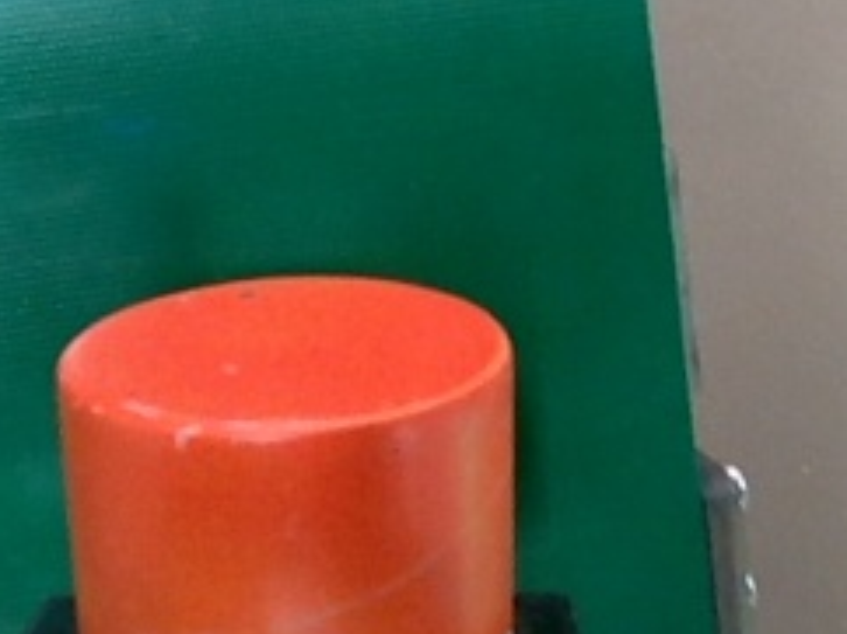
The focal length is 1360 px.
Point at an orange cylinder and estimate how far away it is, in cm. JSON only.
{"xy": [285, 530], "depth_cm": 11.7}
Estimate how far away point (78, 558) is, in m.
0.129
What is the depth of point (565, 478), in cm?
17.7
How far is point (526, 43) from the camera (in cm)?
17.3
